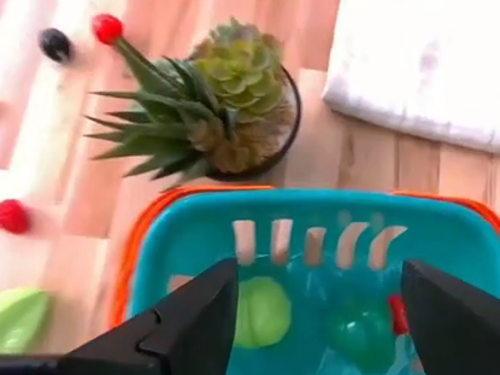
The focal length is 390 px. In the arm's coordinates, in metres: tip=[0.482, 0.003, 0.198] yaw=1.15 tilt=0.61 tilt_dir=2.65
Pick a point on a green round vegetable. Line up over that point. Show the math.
Green round vegetable: pixel (263, 317)
Where the gripper would land: (293, 300)
Error right in the picture: about -0.023 m
Error up in the picture: about -0.012 m
Picture right, in the arm's axes = (cos(yaw), sin(yaw)) = (cos(1.15), sin(1.15)) = (0.408, 0.913)
Picture up, in the arm's axes = (-sin(yaw), cos(yaw)) = (-0.913, 0.408)
Move = error right * picture right + error up * picture up = -0.023 * (0.408, 0.913) + (-0.012) * (-0.913, 0.408) = (0.002, -0.026) m
Target = tip + move = (0.482, 0.003) + (0.002, -0.026) = (0.484, -0.023) m
Distance to move = sqrt(0.002^2 + (-0.026)^2) = 0.026 m
Lined up before moving (within 0.02 m)? 0.026 >= 0.02, so no
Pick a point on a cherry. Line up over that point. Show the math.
Cherry: pixel (105, 24)
Where the gripper would land: (293, 300)
Error right in the picture: about -0.161 m
Error up in the picture: about 0.228 m
Picture right, in the arm's axes = (cos(yaw), sin(yaw)) = (cos(1.15), sin(1.15)) = (0.408, 0.913)
Picture up, in the arm's axes = (-sin(yaw), cos(yaw)) = (-0.913, 0.408)
Move = error right * picture right + error up * picture up = -0.161 * (0.408, 0.913) + 0.228 * (-0.913, 0.408) = (-0.274, -0.054) m
Target = tip + move = (0.482, 0.003) + (-0.274, -0.054) = (0.208, -0.051) m
Distance to move = sqrt((-0.274)^2 + (-0.054)^2) = 0.279 m
Lined up before moving (within 0.02 m)? 0.279 >= 0.02, so no
